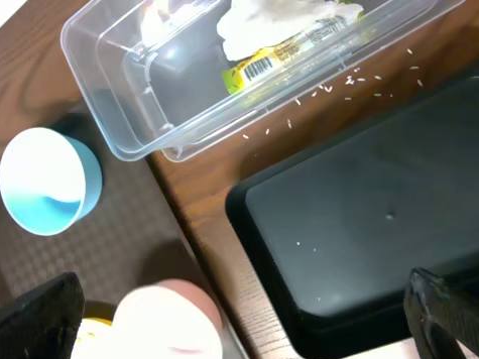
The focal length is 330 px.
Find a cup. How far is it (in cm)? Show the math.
Position in the image: (50, 177)
Endpoints: (6, 207), (88, 149)
Apparent size = √((88 − 6)² + (207 − 149)²) = 100 px
Actual size ≈ 11.6 cm
Distance = focal length × actual size ÷ apparent size = 330 × 11.6 ÷ 100 = 38.3 cm
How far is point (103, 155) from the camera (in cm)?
39.2
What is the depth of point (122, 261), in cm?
39.6
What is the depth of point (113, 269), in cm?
40.1
